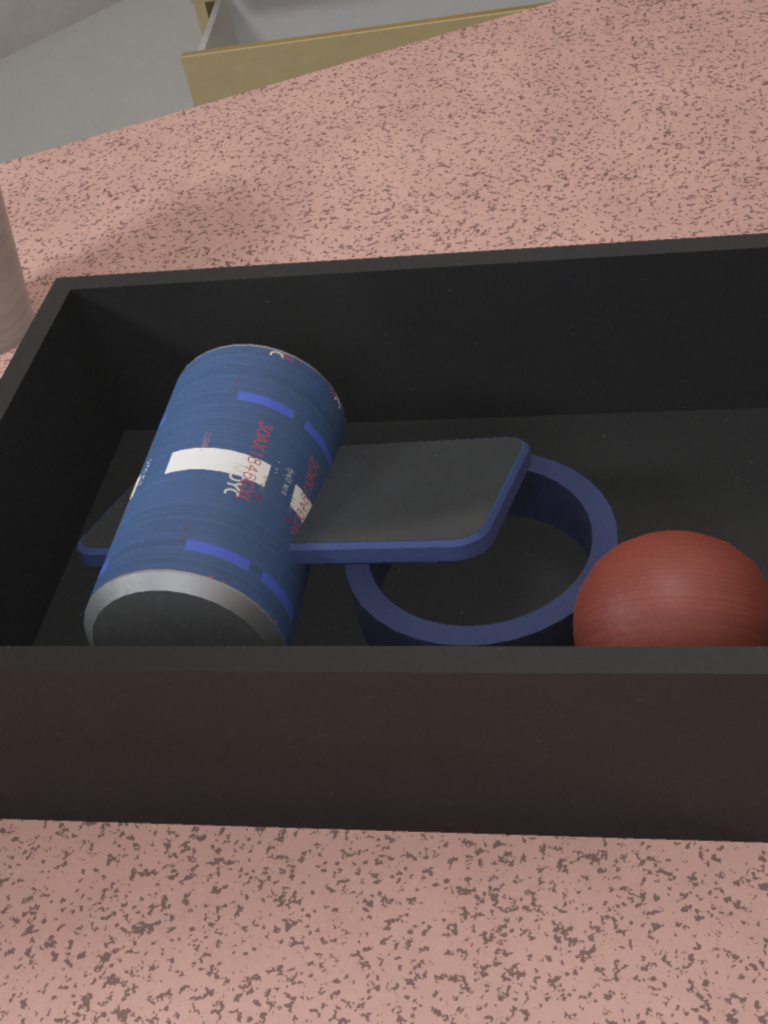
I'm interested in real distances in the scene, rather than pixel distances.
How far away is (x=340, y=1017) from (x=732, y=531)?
0.703ft

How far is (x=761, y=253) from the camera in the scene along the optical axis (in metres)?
0.475

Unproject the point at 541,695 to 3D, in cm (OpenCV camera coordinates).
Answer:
(4.1, 4.8, 35.8)

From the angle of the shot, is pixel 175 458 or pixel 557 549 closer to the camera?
pixel 175 458

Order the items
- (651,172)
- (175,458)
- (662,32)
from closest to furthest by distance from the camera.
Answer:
(175,458), (651,172), (662,32)

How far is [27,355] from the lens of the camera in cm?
50.1

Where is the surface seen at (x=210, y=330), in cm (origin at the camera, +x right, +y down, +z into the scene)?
(-6.8, -7.1, 53.4)

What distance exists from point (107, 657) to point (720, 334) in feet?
0.841

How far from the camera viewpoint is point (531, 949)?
378 mm

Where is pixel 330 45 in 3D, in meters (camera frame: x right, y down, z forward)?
(-0.060, -0.521, 1.525)

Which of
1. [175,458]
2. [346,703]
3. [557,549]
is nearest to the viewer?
[346,703]

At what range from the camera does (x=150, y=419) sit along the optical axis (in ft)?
1.875

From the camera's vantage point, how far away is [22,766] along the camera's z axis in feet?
1.373

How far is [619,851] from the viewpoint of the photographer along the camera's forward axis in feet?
1.298

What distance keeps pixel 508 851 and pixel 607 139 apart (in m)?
0.419

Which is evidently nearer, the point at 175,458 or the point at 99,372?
the point at 175,458

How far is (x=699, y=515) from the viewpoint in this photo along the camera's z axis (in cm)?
48.5

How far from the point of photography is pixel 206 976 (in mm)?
389

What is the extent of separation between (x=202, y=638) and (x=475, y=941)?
0.123 metres

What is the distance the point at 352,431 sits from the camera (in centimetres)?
55.2

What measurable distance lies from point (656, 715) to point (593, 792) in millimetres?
40

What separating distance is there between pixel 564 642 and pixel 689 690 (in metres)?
0.089
